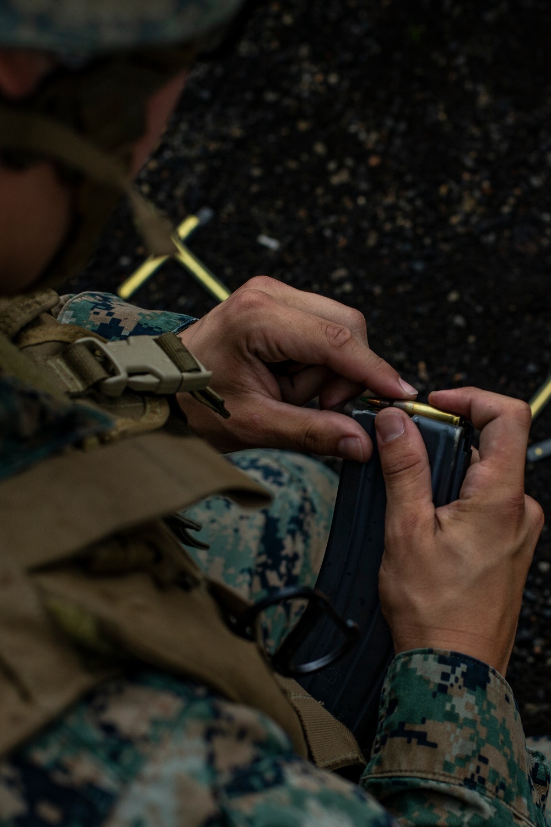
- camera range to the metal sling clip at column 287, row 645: 458 mm
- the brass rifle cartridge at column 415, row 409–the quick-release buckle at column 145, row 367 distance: 148 mm
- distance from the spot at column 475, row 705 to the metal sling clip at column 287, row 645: 96 mm
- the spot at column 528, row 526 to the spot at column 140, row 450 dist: 217 mm
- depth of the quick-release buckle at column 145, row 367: 501 mm
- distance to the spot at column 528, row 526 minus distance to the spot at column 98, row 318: -92 mm
